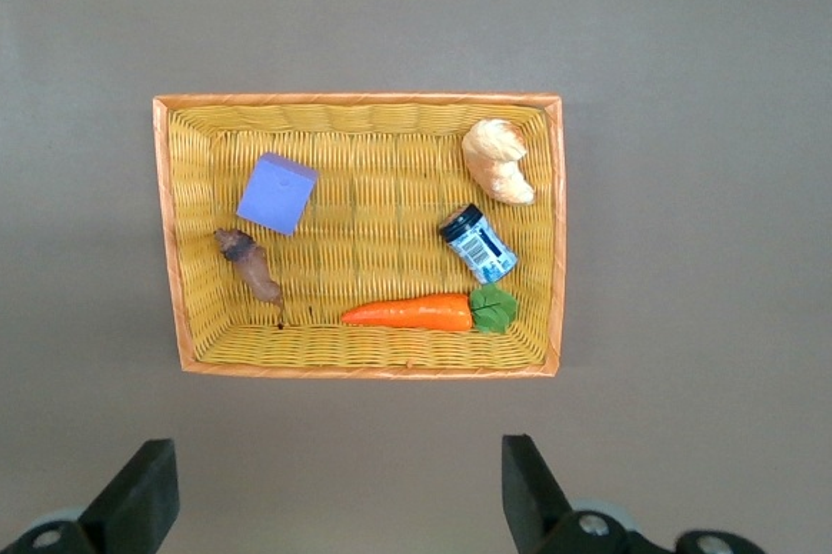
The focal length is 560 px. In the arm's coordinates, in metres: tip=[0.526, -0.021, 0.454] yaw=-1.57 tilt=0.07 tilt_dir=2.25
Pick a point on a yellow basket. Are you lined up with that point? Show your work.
Yellow basket: at (366, 244)
Going straight down, the gripper lands at: (386, 233)
Error right in the picture ≈ -0.022 m
Error up in the picture ≈ -0.013 m
Picture right, in the arm's axes = (cos(yaw), sin(yaw)) = (cos(-1.57), sin(-1.57)) = (0.001, -1.000)
Picture up, in the arm's axes = (-sin(yaw), cos(yaw)) = (1.000, 0.001)
Move = error right * picture right + error up * picture up = -0.022 * (0.001, -1.000) + (-0.013) * (1.000, 0.001) = (-0.013, 0.022) m
New position = tip + move = (0.526, -0.021) + (-0.013, 0.022) = (0.513, 0.001) m
Length of the move = sqrt((-0.013)^2 + 0.022^2) = 0.026 m
Lined up (within 0.02 m)? 0.026 >= 0.02, so no
